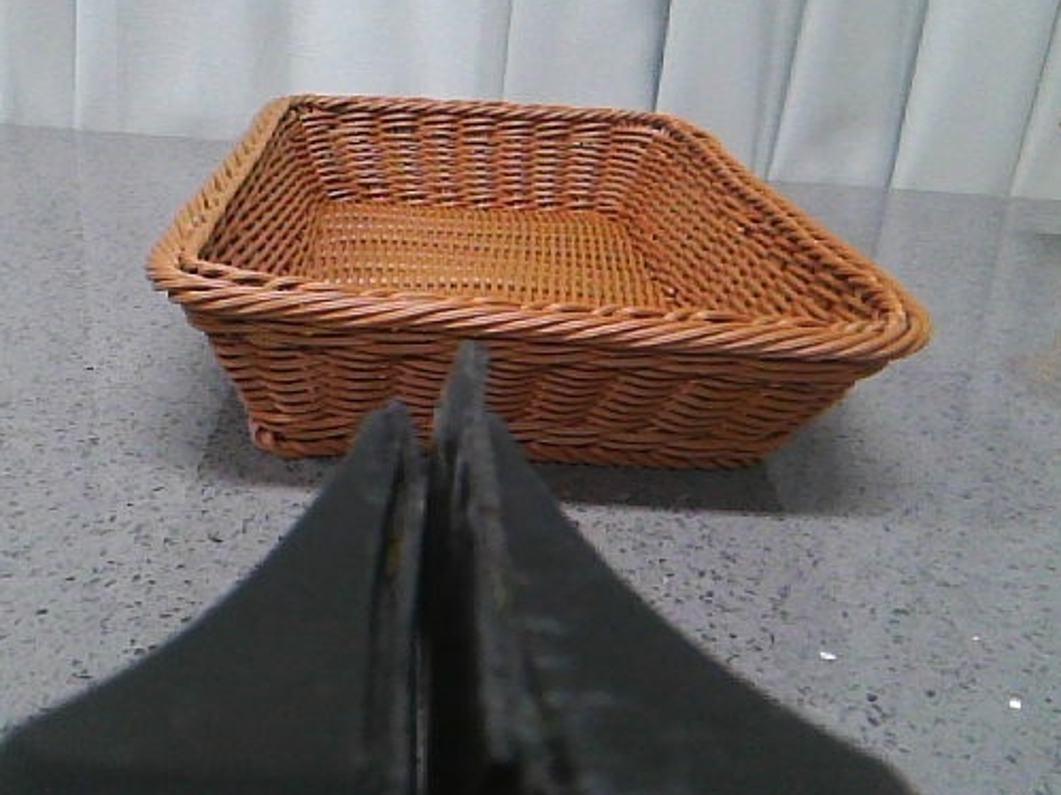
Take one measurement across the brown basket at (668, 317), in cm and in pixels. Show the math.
Real size ≈ 23.8 cm
Edges: (149, 272), (899, 290)
Size in pixels = √((899 − 149)² + (290 − 272)²) = 750 px
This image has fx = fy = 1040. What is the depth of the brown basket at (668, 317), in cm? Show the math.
Distance from the camera = focal length × real size / size in pixels = 1040 × 23.8 / 750 = 33.0 cm
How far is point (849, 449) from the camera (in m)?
0.379
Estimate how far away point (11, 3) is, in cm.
75.7
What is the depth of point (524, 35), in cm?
76.2
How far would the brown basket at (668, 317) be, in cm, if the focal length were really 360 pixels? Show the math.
Distance from the camera = focal length × real size / size in pixels = 360 × 23.8 / 750 = 11.4 cm
